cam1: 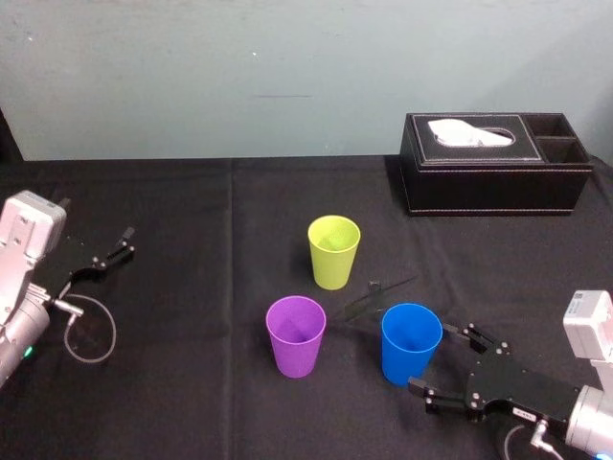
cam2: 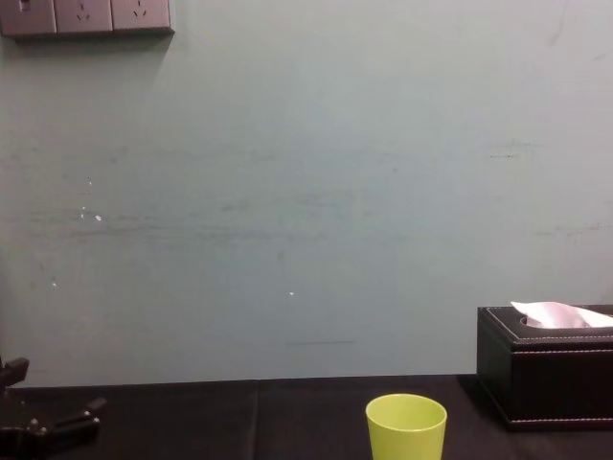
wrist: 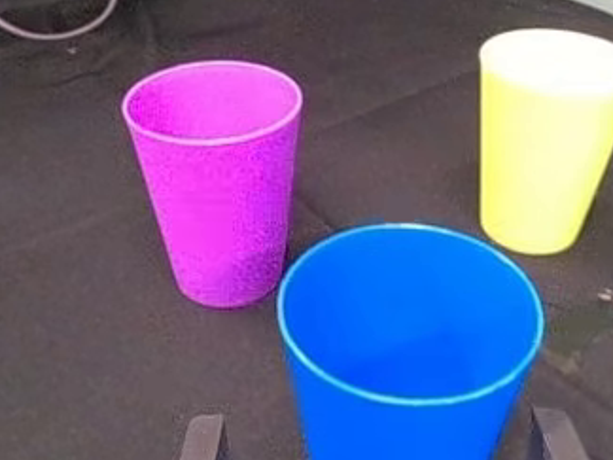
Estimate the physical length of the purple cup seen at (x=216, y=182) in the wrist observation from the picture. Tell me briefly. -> About 9.6 cm, I think.
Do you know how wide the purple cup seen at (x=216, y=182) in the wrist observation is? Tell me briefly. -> Around 5.5 cm across.
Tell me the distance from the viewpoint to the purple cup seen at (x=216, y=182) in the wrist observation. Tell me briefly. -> Around 25.2 cm.
